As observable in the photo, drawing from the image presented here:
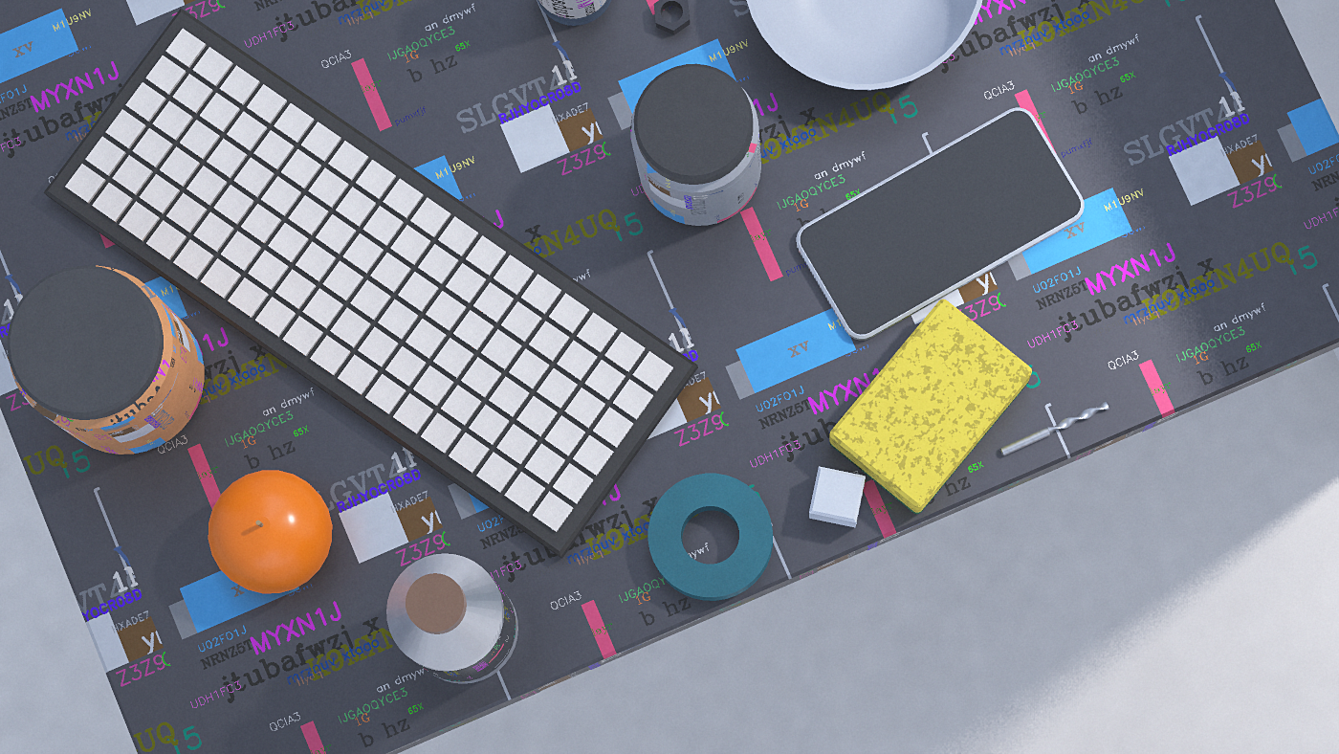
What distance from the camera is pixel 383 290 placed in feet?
6.24

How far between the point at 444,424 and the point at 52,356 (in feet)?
0.73

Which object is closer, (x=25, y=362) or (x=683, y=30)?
(x=25, y=362)

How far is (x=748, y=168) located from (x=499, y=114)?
17.0cm

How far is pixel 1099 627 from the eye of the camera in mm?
2566

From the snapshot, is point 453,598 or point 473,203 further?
point 473,203

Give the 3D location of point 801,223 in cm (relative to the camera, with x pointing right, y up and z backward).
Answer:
(7.3, 8.6, -191.4)

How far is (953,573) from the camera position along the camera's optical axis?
2.58m

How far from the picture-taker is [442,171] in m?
1.93

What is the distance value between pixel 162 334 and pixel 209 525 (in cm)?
11.7

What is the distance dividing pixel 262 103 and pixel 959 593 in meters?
0.85

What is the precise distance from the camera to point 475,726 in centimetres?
257.4

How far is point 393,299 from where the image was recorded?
190.2 centimetres

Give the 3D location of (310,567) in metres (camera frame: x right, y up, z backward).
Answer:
(-0.194, -0.103, -1.852)

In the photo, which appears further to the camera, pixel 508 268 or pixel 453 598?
pixel 508 268

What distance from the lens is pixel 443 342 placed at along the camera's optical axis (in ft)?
6.22

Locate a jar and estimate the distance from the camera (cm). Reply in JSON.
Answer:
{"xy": [696, 144], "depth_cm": 181.0}

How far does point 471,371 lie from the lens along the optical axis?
1890mm
